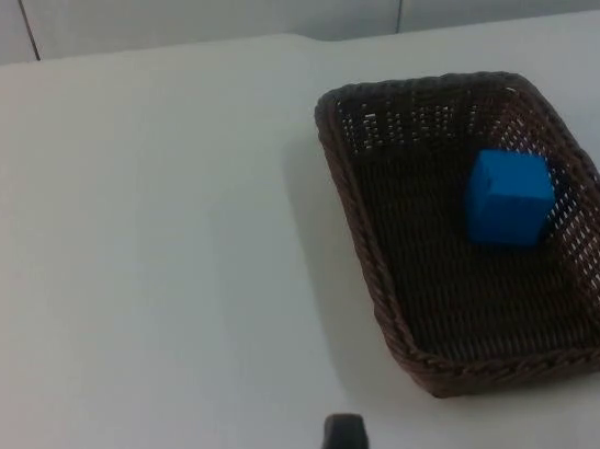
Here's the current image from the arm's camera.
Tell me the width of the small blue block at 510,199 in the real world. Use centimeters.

Approx. 6.8 centimeters.

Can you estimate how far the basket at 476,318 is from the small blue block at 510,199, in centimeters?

Approx. 9.0 centimeters.

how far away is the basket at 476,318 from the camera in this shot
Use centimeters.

Approx. 48.1 centimeters.

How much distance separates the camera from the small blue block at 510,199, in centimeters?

Approx. 48.9 centimeters.

